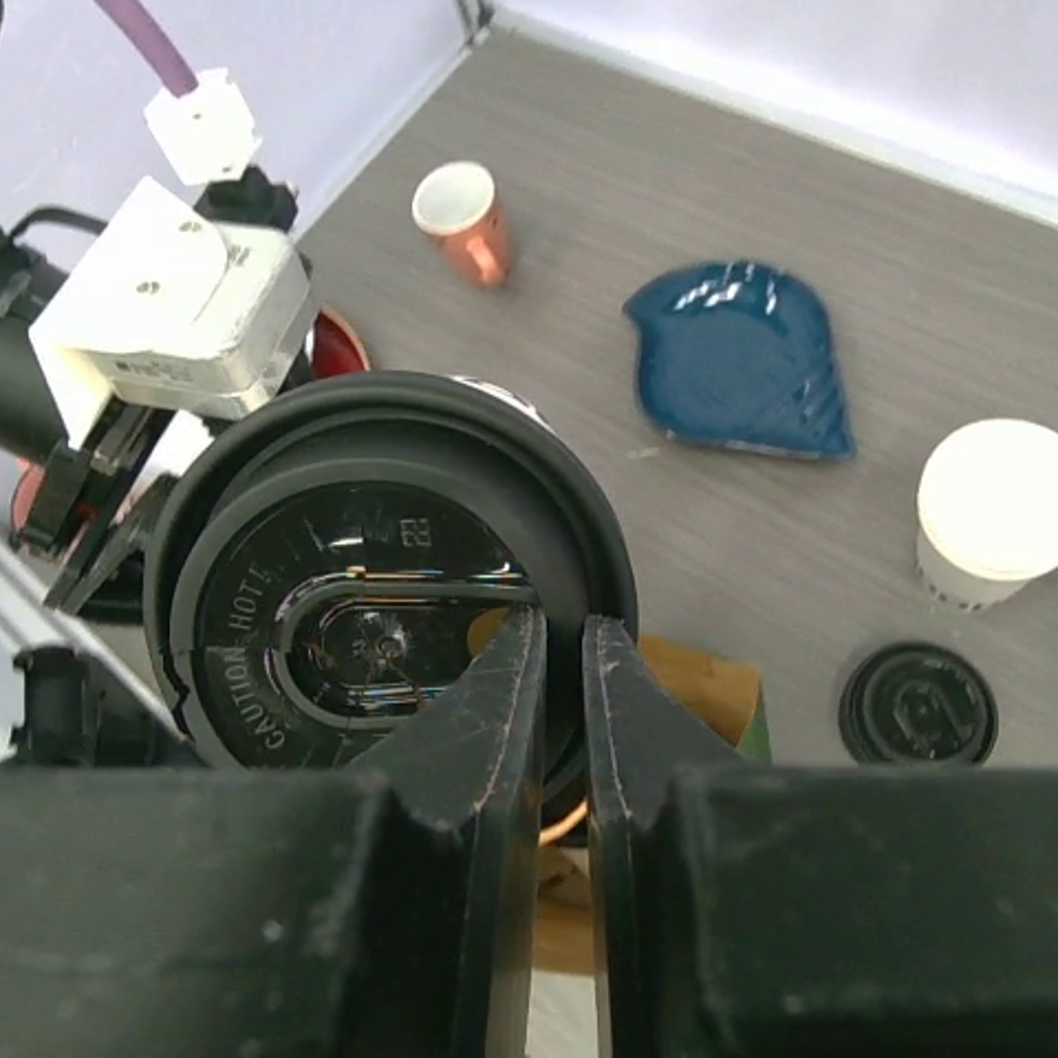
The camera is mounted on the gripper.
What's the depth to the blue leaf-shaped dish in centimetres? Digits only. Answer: 65.5
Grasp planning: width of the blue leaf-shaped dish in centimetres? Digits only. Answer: 14.4
